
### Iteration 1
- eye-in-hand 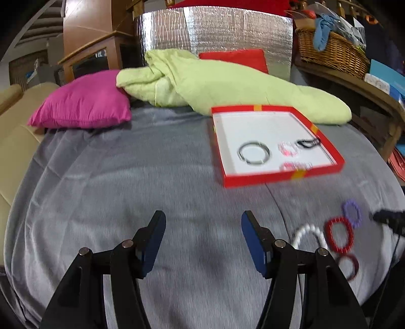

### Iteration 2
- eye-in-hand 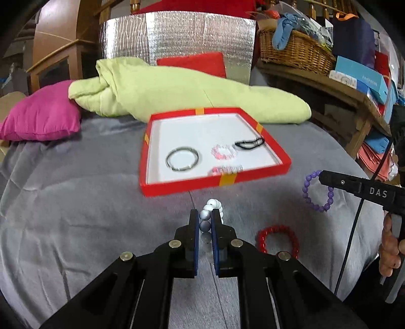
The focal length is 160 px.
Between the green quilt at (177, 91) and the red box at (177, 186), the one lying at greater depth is the green quilt.
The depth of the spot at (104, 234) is 16.9cm.
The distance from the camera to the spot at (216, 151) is 30.8cm.
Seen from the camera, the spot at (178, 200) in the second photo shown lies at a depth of 22.7cm.
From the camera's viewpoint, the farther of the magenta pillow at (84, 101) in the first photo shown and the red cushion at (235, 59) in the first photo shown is the red cushion.
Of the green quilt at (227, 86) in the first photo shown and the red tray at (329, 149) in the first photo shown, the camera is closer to the red tray.
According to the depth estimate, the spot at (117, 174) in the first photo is 27.8cm from the camera.
